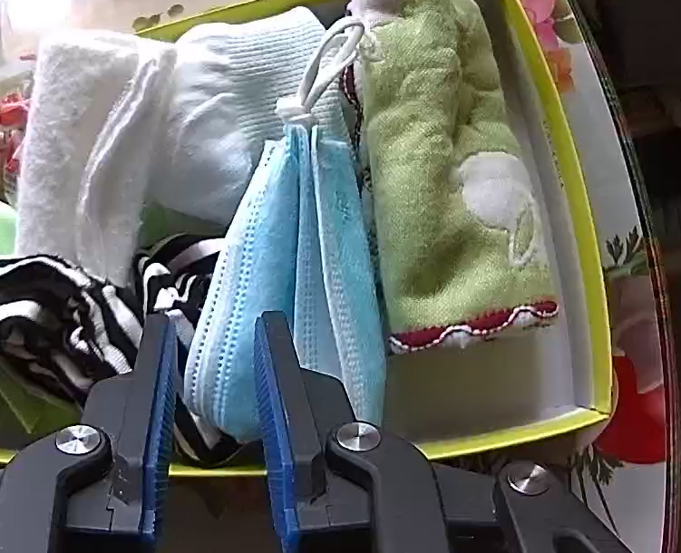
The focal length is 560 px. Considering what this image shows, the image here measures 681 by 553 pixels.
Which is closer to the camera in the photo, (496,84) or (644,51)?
(496,84)

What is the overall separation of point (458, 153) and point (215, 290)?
78 millimetres

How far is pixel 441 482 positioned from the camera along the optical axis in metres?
0.085

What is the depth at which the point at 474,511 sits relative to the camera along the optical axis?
79 millimetres

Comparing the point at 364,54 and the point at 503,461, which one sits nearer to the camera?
the point at 364,54

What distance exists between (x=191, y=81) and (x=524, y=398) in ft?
0.493

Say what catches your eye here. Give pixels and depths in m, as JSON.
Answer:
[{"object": "light blue face mask", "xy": [284, 258], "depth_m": 0.143}, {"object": "green towel", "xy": [455, 188], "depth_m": 0.152}]

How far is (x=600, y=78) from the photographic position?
0.610ft

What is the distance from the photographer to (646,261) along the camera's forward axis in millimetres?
174

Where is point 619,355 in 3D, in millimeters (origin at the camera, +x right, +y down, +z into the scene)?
(97, 30, 174)

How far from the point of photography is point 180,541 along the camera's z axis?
18.9cm

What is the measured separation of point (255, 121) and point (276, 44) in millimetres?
27

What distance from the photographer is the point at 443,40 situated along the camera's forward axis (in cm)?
15.3

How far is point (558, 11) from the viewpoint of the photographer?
0.191 metres

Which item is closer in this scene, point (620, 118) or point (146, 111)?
point (146, 111)

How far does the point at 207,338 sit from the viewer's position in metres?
0.148

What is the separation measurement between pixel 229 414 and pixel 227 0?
0.177m

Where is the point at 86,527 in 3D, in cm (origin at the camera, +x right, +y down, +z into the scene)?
(-3.2, 3.6, 6.6)
